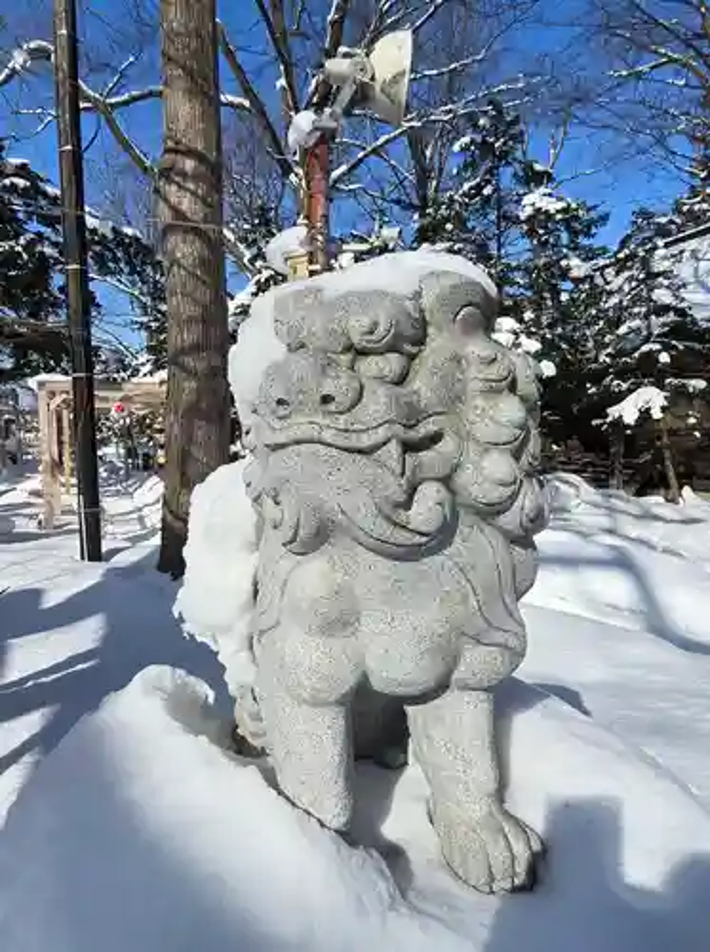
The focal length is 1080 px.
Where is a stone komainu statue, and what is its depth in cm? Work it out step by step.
Location: (393, 545)
Opposite edges: (387, 259), (467, 882)
Size in pixels = √((467 − 387)² + (882 − 259)²) = 628 px
Real size ≈ 95.0 cm
Distance from the camera = focal length × real size / size in pixels = 1080 × 95.0 / 628 = 163.4 cm
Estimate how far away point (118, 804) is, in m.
1.61
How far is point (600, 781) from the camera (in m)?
1.73
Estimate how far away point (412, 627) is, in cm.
163.1
